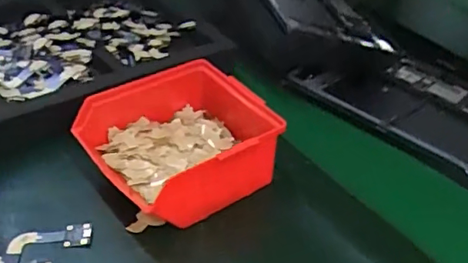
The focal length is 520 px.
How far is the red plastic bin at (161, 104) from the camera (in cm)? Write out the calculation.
Opposite edges: (106, 178), (260, 97)
Actual size ≈ 14.8 cm
Size in the image = √((260 - 106)² + (178 - 97)²) = 174 px
Distance = focal length · actual size / size in the image = 520 · 14.8 / 174 = 44.2 cm
